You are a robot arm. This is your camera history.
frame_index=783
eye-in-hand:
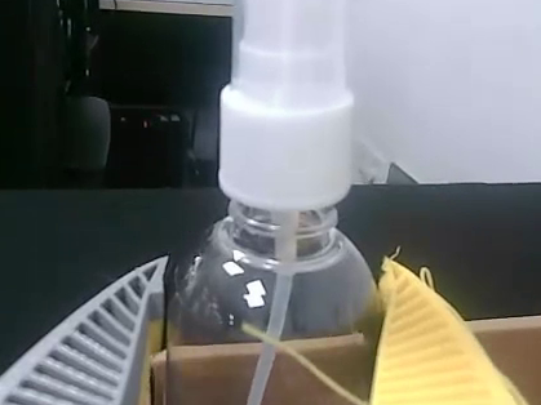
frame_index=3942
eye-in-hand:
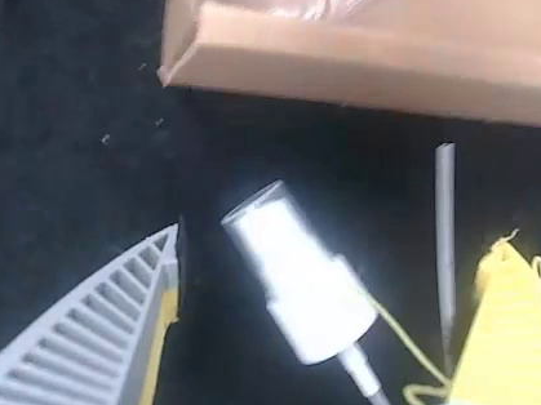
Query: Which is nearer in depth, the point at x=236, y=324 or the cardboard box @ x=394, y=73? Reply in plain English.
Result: The closer one is the cardboard box @ x=394, y=73.
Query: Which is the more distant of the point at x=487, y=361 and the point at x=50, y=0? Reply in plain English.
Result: The point at x=50, y=0 is deeper.
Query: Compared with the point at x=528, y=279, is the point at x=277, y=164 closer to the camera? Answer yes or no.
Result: No.
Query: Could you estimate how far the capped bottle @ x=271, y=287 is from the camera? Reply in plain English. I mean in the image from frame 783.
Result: 10.6 centimetres from the camera.
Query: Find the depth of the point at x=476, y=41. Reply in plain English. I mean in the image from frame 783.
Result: 104.0 centimetres, roughly.
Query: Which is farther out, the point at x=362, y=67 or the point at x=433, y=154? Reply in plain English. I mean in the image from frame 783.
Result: Probably the point at x=362, y=67.
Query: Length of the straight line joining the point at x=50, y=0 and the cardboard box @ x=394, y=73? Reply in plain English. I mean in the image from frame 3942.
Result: approx 8.9 centimetres
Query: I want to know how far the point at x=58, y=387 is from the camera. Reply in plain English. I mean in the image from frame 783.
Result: 8.7 centimetres from the camera.
